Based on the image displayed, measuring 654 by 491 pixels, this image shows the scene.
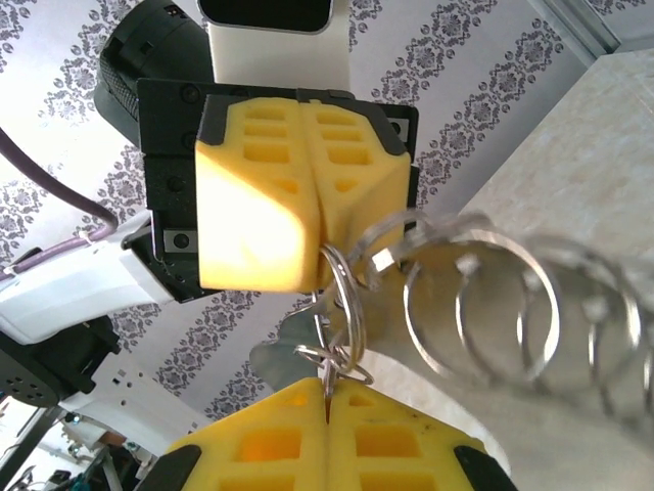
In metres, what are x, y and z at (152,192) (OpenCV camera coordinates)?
(-0.062, -0.020, 0.142)

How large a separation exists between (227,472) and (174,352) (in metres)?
0.835

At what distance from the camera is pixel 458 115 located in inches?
26.61

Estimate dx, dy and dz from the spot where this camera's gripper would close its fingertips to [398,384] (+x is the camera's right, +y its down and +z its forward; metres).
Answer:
(0.095, 0.145, 0.447)

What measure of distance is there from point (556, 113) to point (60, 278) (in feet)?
2.211

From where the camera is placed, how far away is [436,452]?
0.203ft

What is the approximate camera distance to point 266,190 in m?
0.078

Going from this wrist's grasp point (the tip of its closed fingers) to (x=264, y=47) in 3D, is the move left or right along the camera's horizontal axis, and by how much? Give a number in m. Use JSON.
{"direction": "left", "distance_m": 0.022}

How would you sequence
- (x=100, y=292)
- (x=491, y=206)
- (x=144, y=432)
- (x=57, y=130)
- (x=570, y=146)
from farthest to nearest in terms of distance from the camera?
(x=57, y=130) → (x=491, y=206) → (x=570, y=146) → (x=144, y=432) → (x=100, y=292)

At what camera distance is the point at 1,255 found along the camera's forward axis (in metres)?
0.723

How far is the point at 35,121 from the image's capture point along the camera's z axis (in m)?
0.643

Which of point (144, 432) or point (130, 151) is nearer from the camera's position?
point (144, 432)

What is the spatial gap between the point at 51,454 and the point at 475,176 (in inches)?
163.36

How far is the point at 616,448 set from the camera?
0.283 metres

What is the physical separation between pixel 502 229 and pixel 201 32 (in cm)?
47.0

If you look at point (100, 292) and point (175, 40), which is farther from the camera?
point (100, 292)

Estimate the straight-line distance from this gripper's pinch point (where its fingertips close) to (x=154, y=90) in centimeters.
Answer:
10.9

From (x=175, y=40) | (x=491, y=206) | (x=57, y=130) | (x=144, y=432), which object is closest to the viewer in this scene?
(x=175, y=40)

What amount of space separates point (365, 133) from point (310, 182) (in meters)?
0.032

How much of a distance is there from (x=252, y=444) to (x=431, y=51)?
2.272ft

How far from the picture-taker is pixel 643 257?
1.159 feet

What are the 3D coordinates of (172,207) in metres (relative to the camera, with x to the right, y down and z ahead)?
(-0.056, -0.015, 0.145)

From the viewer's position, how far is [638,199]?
393mm

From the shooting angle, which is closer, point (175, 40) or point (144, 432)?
point (175, 40)

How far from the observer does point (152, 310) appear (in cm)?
78.0

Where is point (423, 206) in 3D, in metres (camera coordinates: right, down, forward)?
(0.175, -0.079, 0.730)

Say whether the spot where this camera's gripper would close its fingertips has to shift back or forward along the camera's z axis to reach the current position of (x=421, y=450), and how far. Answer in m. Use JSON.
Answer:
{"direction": "back", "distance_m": 0.028}
